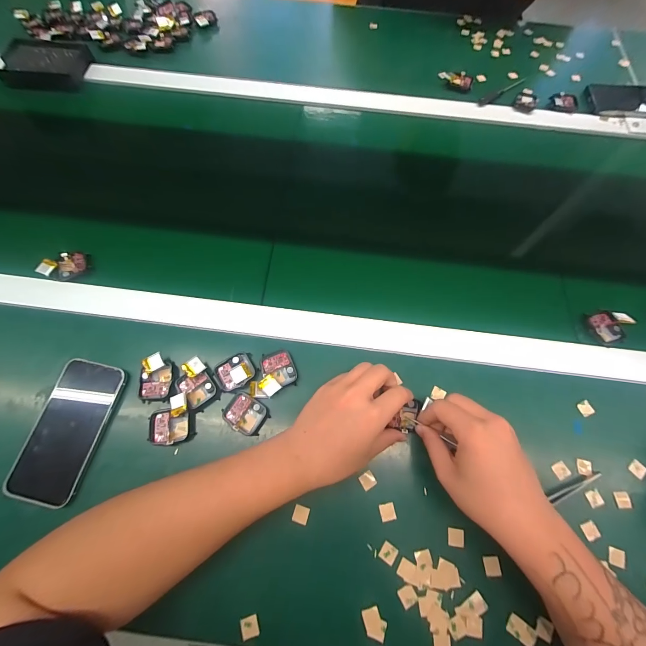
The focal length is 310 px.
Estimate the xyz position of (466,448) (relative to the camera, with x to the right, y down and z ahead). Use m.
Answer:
(0.126, 0.111, 0.269)

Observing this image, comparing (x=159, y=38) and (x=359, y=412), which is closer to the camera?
(x=359, y=412)

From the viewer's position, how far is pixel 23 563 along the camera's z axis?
249 mm

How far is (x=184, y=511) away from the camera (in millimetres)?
267

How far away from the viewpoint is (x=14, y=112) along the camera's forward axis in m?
0.733

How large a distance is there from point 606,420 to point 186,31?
0.941 meters

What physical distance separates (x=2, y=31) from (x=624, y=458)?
4.095 ft

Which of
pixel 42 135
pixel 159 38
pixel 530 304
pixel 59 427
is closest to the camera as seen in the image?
pixel 59 427

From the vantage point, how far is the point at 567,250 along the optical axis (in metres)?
0.817

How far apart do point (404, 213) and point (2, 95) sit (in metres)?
1.105

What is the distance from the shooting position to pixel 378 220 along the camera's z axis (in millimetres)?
1053

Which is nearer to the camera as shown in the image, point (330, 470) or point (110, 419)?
point (330, 470)

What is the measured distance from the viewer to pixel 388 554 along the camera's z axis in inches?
12.18

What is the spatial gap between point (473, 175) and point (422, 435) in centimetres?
87.3

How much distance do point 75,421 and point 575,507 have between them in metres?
0.552

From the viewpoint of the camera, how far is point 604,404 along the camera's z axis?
35.9 centimetres

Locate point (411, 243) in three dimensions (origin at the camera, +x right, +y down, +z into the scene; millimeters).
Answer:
(310, -279, 1071)

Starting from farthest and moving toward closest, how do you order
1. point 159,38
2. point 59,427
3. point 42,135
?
point 42,135, point 159,38, point 59,427

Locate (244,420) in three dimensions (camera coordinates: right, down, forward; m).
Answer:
(-0.089, 0.110, 0.347)

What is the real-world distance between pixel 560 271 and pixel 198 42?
102.7 cm

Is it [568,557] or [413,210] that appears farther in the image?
[413,210]

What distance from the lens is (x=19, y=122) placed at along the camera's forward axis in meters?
0.736

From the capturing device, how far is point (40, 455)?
33.8 cm
